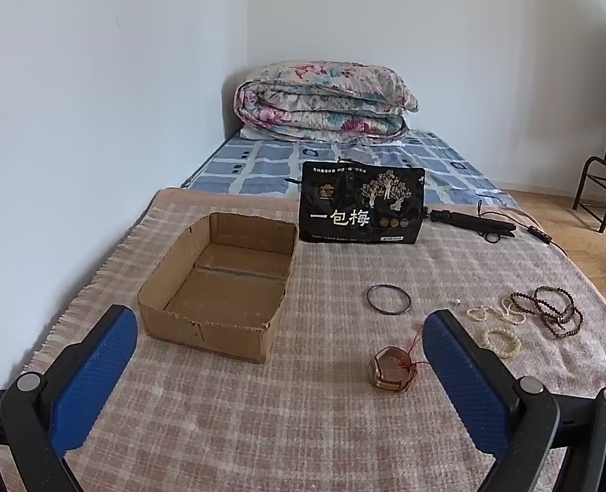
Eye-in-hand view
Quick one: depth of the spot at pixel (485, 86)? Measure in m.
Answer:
1.612 metres.
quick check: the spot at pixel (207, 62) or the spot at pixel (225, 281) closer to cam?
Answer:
The spot at pixel (225, 281).
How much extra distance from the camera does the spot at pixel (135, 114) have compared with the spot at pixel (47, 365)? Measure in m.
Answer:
0.277 metres.
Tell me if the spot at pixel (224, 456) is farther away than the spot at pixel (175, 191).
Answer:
No.
